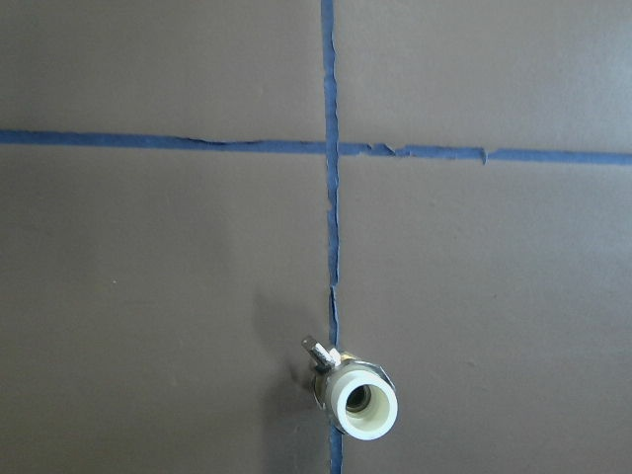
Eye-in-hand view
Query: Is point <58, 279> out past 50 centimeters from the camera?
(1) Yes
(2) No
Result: 2
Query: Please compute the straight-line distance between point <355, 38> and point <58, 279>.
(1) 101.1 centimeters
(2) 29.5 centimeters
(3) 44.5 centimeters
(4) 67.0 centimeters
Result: 2
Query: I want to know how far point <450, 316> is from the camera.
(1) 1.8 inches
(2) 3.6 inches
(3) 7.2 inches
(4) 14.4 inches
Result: 4
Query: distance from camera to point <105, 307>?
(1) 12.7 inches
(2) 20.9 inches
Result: 1
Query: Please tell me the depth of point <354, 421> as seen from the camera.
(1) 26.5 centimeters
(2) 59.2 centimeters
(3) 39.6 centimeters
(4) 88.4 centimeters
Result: 1
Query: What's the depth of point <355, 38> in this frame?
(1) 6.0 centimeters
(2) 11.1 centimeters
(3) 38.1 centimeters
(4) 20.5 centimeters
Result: 3
